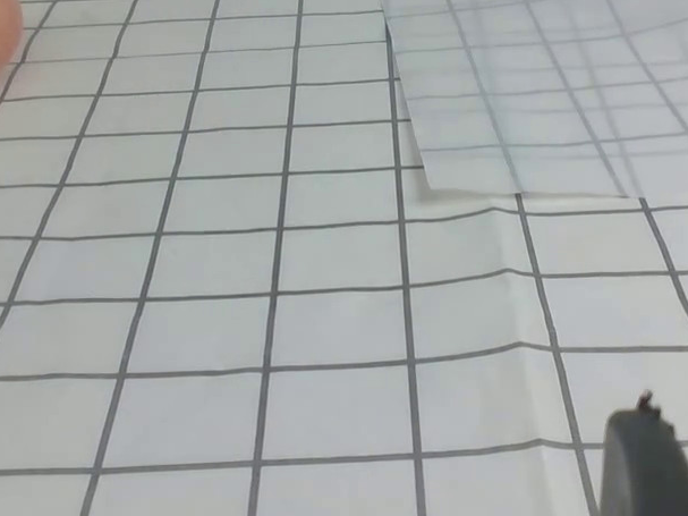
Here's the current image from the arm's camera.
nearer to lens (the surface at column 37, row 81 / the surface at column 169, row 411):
The surface at column 169, row 411
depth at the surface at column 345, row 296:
0.364 meters
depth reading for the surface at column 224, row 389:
0.331 meters
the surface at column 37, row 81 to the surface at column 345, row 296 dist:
0.245 meters
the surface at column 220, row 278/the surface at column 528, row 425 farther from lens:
The surface at column 220, row 278
